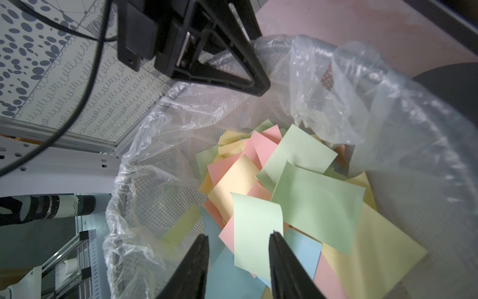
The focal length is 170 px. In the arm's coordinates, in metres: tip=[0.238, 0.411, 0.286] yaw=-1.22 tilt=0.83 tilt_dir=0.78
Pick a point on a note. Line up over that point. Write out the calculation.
Note: pixel (258, 219)
Spot straight below the gripper: (265, 225)
Error right in the picture ≈ -0.006 m
Error up in the picture ≈ 0.004 m
Picture right, in the arm's axes = (cos(yaw), sin(yaw)) = (cos(-1.22), sin(-1.22)) = (0.344, -0.939)
Picture up, in the arm's axes = (-sin(yaw), cos(yaw)) = (0.939, 0.344)
Move = error right * picture right + error up * picture up = -0.006 * (0.344, -0.939) + 0.004 * (0.939, 0.344) = (0.002, 0.007) m
Goal = tip + move = (0.238, 0.411) + (0.002, 0.007) = (0.240, 0.418) m
Distance to move = sqrt(0.002^2 + 0.007^2) = 0.007 m
Lined up already (within 0.02 m)? 0.007 < 0.02, so yes
